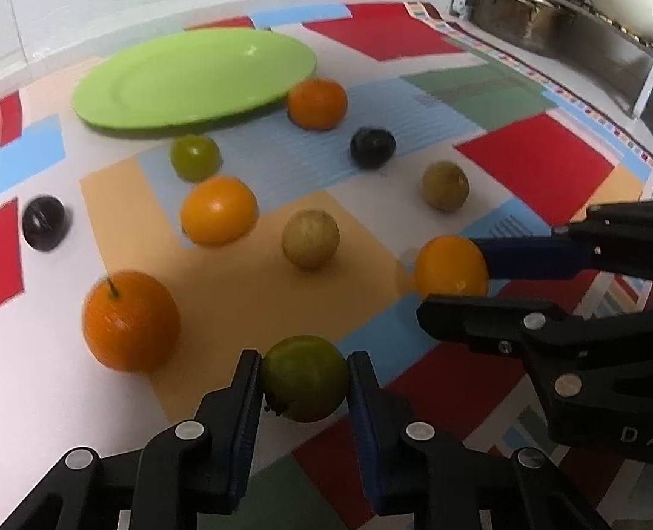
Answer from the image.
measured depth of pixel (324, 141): 24.1 cm.
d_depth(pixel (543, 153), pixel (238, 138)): 3.5 cm.
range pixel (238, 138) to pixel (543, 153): 24.8 cm.
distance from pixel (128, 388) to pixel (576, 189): 32.4 cm.
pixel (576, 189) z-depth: 24.6 cm.
